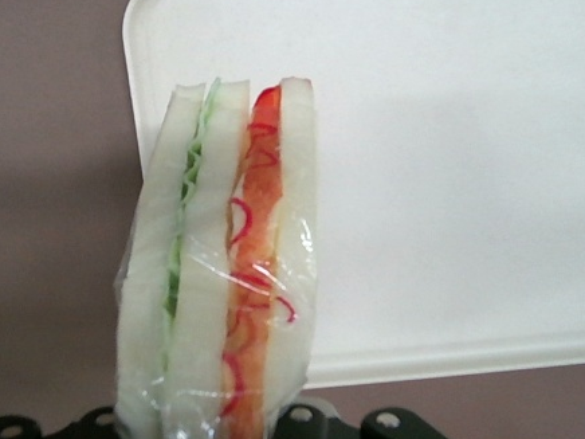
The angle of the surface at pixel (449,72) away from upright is 90 deg.
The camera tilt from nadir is 16 deg.
